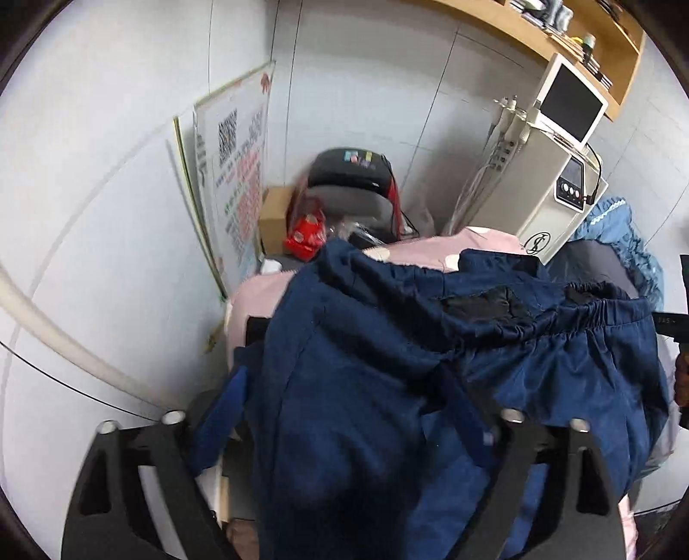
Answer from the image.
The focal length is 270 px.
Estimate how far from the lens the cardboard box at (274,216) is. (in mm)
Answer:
approximately 1189 mm
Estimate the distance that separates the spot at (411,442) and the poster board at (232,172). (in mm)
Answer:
approximately 815 mm
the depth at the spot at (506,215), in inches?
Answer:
approximately 31.6 in
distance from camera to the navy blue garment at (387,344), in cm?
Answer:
approximately 12.2 cm
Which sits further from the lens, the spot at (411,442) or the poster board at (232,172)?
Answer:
the poster board at (232,172)
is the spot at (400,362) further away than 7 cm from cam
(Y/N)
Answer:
Y
